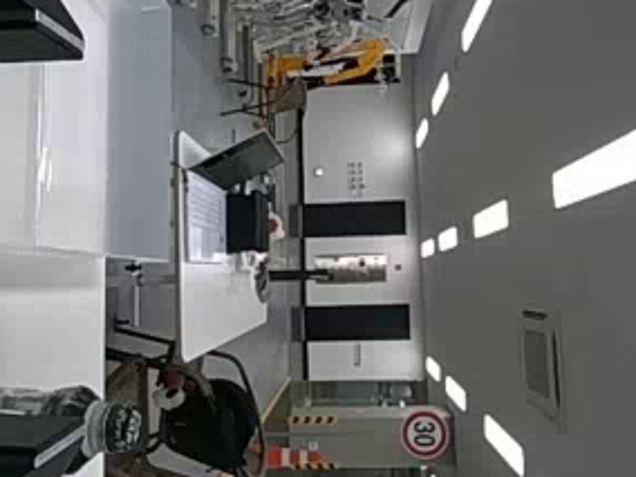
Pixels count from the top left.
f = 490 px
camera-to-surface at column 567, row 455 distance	3.36 metres.
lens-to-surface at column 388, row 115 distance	7.97 metres.
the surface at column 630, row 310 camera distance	2.62 metres.
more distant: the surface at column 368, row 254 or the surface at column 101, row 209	The surface at column 368, row 254.
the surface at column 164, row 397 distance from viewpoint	1.69 metres.
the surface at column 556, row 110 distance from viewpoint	3.50 metres.
